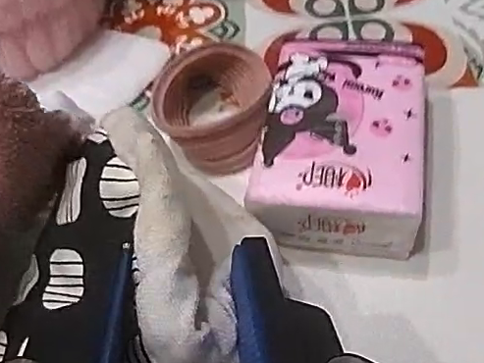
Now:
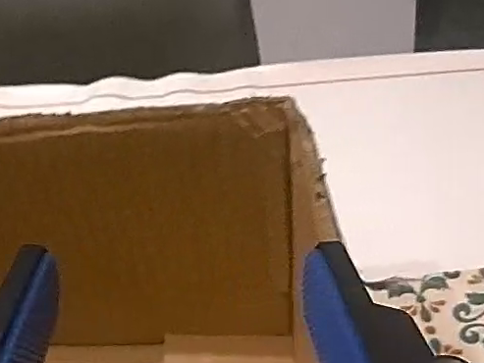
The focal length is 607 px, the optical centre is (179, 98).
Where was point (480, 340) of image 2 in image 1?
out of view
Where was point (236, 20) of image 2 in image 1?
out of view
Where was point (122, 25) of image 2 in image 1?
out of view
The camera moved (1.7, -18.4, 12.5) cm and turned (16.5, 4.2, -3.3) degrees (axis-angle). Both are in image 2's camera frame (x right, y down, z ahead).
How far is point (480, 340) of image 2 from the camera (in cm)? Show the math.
Same point in image 1: out of view, so can't triangulate
Depth by eye: about 27.7 cm
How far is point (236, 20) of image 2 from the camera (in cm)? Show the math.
Same point in image 1: out of view, so can't triangulate
Depth by eye: about 59.9 cm
